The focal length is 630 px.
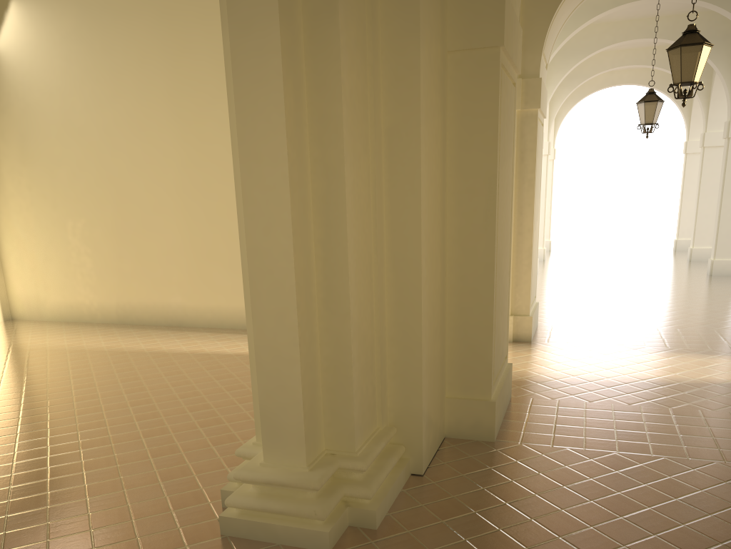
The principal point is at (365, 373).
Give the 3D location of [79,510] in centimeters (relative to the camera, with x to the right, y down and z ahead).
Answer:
(-233, 111, 509)

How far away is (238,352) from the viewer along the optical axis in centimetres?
1021

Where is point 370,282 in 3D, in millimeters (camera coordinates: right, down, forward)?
(36, -720, 4881)

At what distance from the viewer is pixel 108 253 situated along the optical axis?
41.4ft

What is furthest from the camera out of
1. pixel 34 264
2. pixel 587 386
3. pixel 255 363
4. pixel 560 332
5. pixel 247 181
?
pixel 34 264

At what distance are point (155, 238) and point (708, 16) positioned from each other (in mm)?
14665

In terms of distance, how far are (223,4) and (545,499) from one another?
14.2 ft

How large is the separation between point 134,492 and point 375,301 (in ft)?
8.65

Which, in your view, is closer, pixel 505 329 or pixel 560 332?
pixel 505 329

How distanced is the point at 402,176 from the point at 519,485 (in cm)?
271

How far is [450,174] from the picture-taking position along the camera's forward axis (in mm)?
5717

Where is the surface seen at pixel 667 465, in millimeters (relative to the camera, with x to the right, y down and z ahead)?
(2693, 812, 5568)

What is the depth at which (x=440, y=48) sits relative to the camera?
517cm

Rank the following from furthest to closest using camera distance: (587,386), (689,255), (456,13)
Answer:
(689,255) → (587,386) → (456,13)

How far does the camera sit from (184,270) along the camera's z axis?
1214 centimetres

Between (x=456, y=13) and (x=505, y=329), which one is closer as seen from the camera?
(x=456, y=13)

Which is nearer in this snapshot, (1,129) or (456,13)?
(456,13)

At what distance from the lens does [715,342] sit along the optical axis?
9.91m

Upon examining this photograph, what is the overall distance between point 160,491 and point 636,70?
24488mm

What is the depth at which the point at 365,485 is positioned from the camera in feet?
15.5

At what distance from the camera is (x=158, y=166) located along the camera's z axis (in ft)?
38.4

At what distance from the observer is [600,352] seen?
9486 mm

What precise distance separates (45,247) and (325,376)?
1088 centimetres
